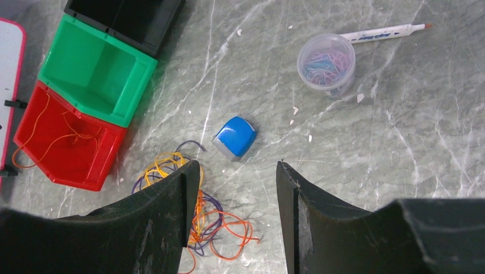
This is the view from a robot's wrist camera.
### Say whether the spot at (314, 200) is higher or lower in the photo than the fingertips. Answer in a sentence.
In the photo, the spot at (314, 200) appears lower than the fingertips.

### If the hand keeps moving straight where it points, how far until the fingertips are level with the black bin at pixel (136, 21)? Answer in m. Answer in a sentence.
I'd say 0.368 m.

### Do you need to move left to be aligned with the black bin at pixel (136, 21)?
yes

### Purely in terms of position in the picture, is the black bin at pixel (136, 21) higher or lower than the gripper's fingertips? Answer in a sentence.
The black bin at pixel (136, 21) is higher in the picture.

